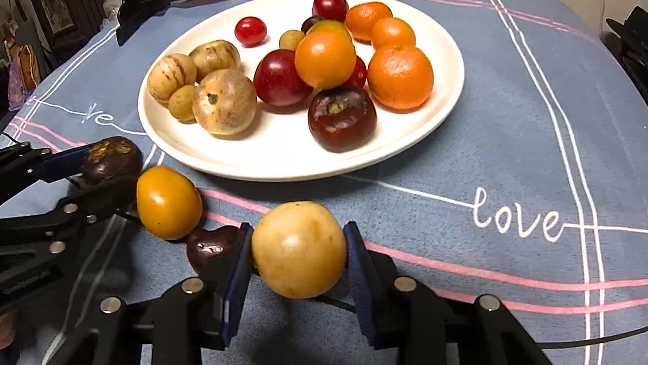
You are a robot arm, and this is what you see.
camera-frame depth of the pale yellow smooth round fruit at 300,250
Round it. 4 in.
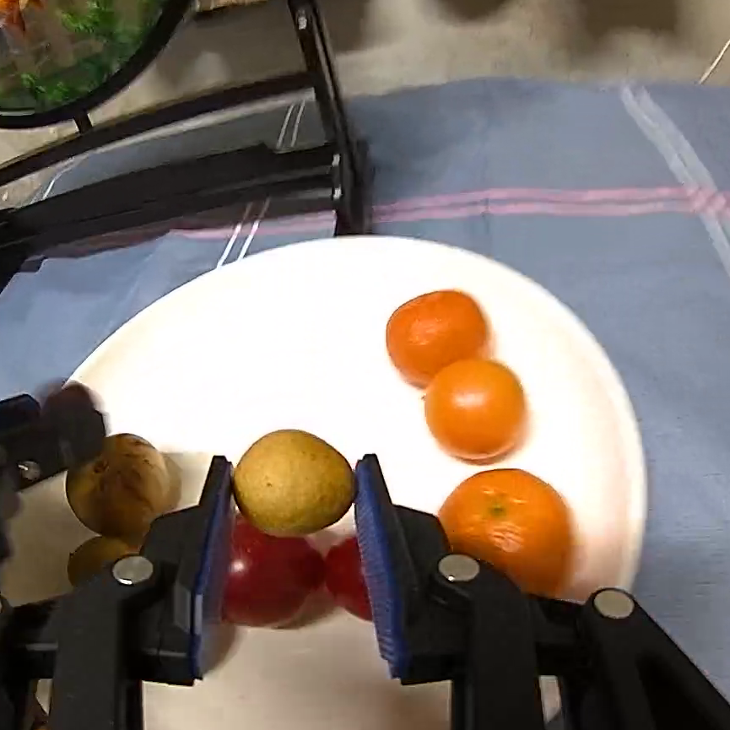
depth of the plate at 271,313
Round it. 10 in.
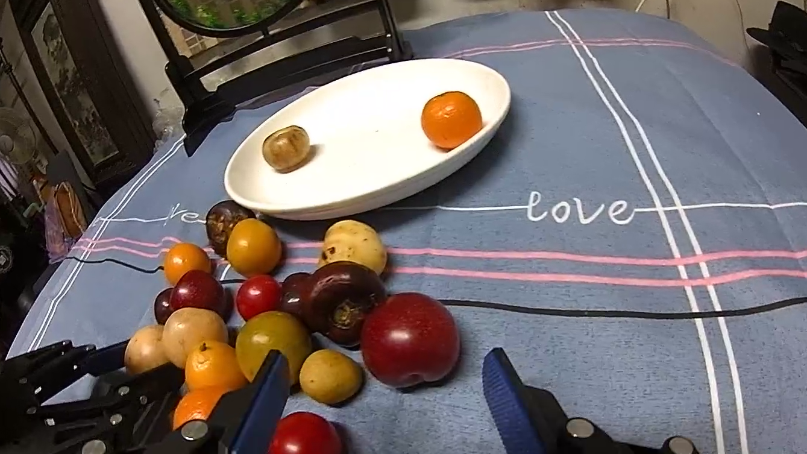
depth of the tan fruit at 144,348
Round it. 8 in.
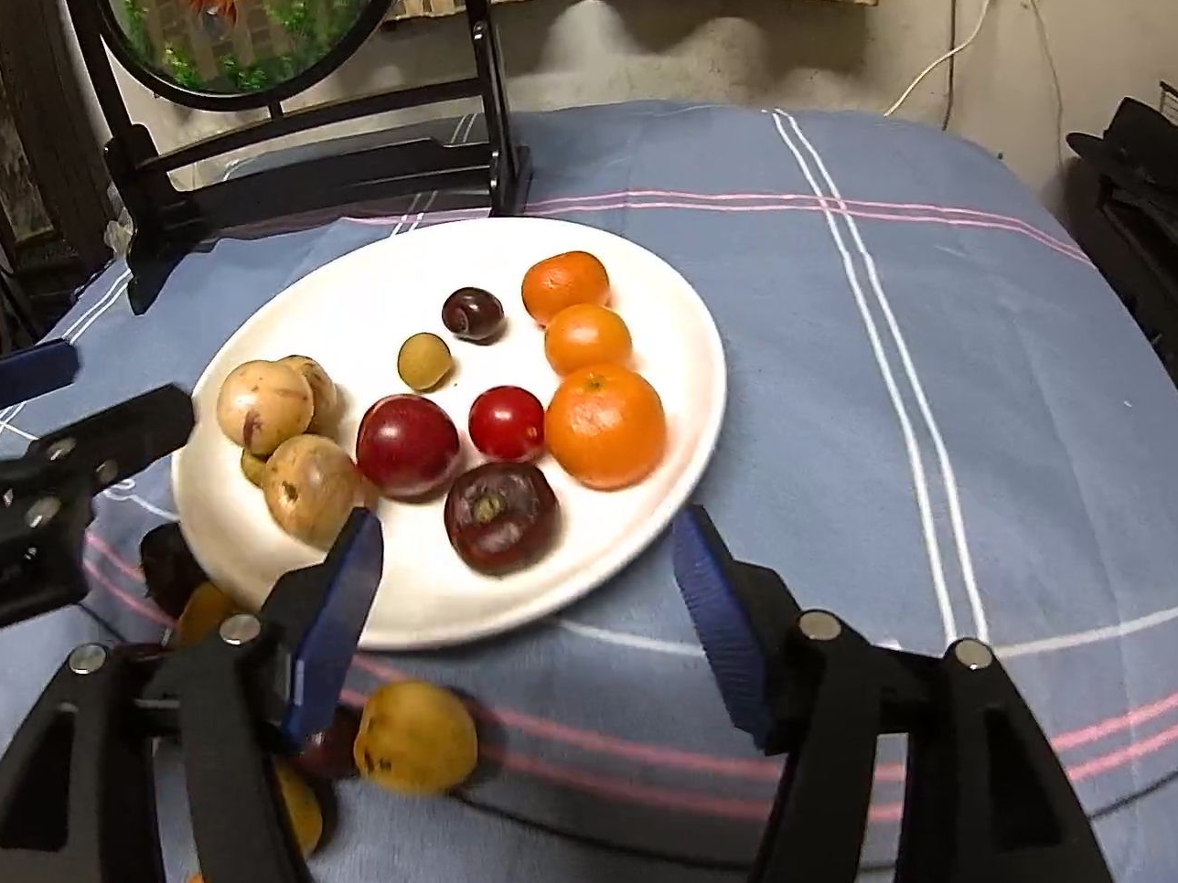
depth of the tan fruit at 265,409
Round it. 8 in.
